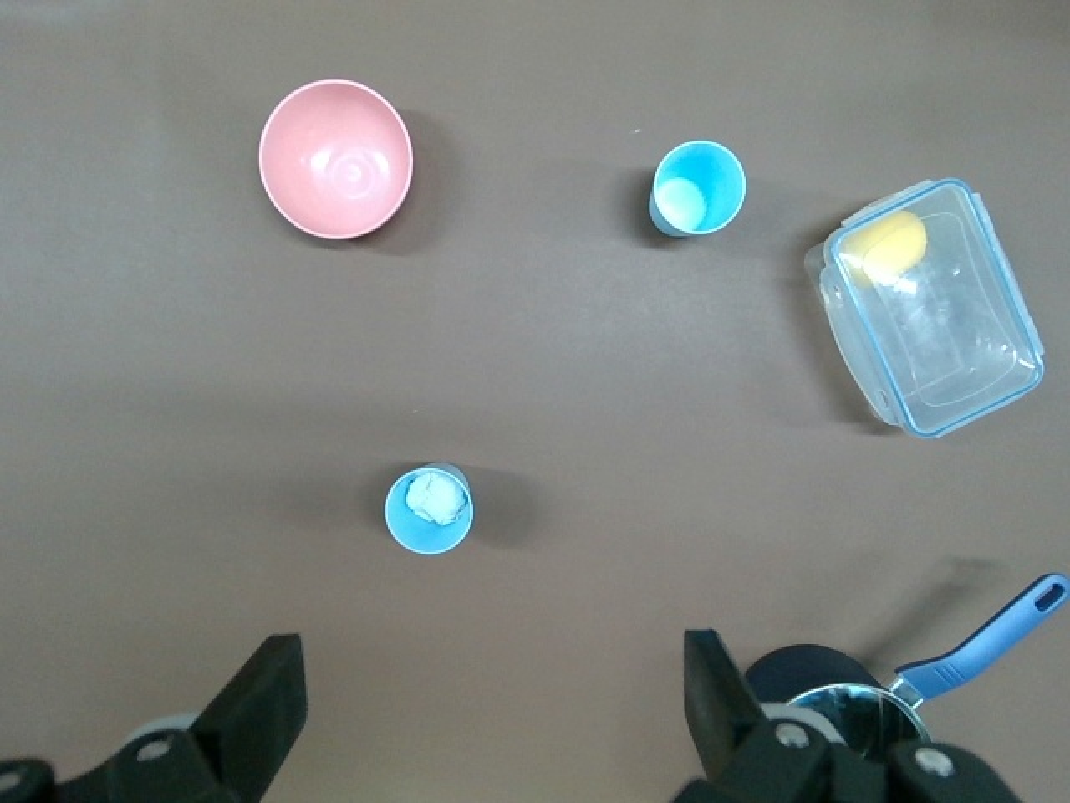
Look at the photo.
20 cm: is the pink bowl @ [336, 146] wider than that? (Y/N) N
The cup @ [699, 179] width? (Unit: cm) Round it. 8 cm
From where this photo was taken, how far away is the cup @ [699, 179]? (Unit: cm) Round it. 59 cm
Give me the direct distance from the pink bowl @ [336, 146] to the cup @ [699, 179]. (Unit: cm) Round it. 33 cm
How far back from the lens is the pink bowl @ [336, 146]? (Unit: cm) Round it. 59 cm
